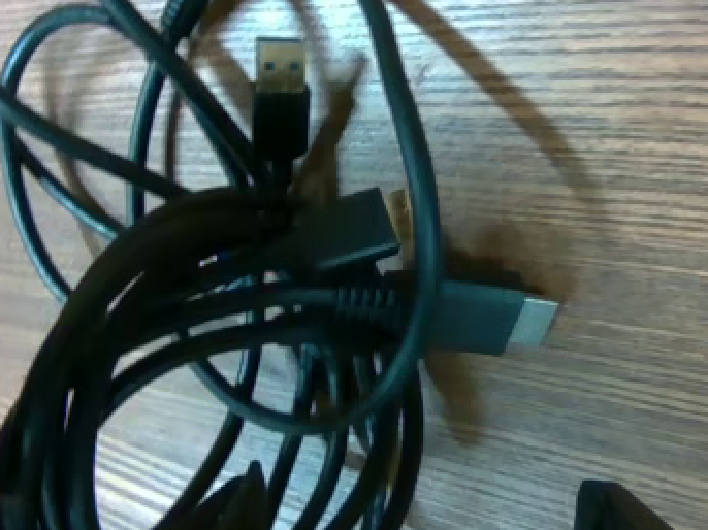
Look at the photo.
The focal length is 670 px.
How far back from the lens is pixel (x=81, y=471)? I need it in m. I'd say 0.141 metres.
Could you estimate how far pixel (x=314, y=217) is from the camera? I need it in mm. That's 164 millimetres.
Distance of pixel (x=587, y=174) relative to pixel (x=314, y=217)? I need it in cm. Somewhere around 6.5 centimetres.
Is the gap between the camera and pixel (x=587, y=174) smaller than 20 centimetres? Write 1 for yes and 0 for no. 1
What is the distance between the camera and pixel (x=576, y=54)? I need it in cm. Close to 14.6 centimetres.
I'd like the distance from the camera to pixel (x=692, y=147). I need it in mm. That's 135 millimetres.
